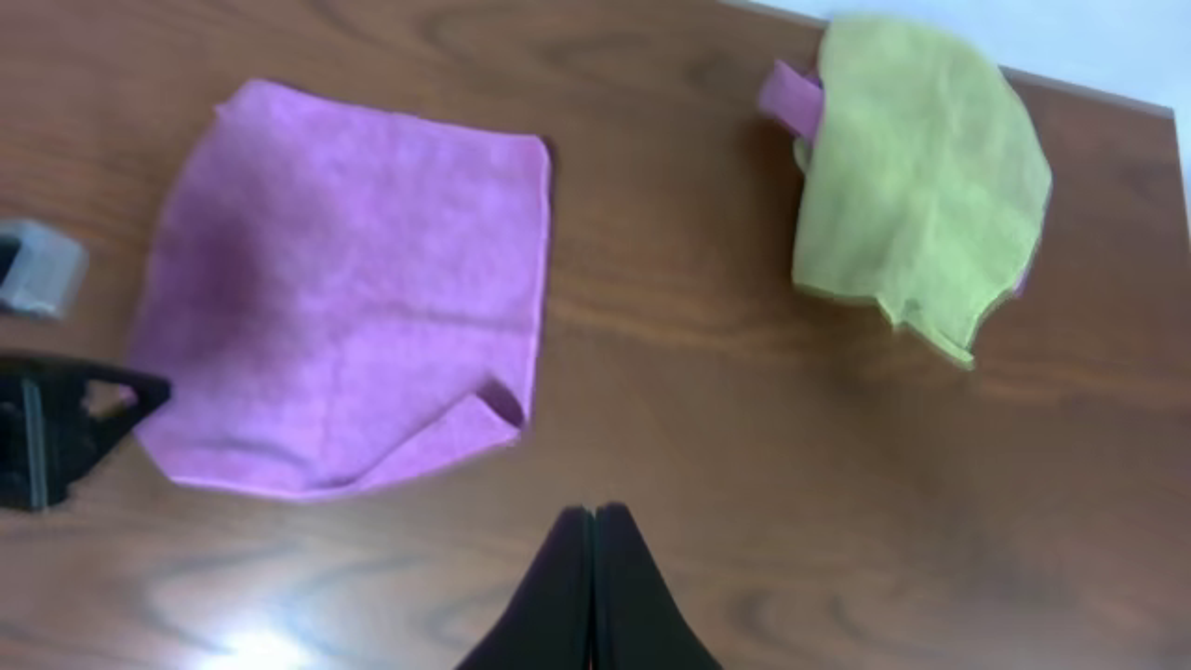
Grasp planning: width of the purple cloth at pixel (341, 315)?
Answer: 28.7 centimeters
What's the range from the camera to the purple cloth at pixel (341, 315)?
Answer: 45.1 centimeters
